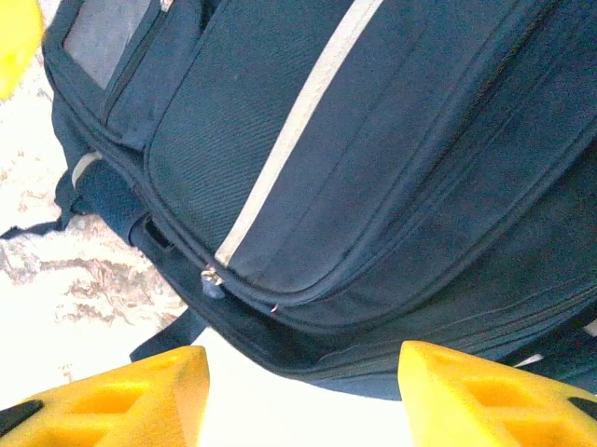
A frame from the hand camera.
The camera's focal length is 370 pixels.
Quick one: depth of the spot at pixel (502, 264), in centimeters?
Approximately 15.7 cm.
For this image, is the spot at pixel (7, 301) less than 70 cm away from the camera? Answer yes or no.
yes
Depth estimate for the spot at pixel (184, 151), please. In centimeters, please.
Looks like 21.3 cm.
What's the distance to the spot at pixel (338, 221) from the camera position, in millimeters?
Looks like 152 mm.
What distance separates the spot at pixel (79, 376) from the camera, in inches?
Looks like 14.4 in.
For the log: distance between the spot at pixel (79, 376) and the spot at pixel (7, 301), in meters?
Best guess: 0.168 m.
